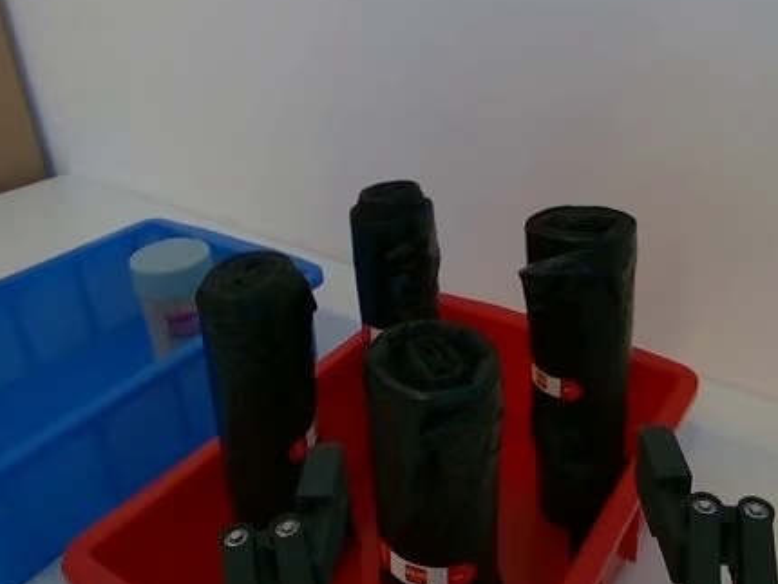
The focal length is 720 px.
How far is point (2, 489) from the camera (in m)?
0.31
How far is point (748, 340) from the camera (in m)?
0.44
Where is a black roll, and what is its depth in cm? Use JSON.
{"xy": [431, 369], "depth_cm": 21.7}
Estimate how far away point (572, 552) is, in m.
0.34
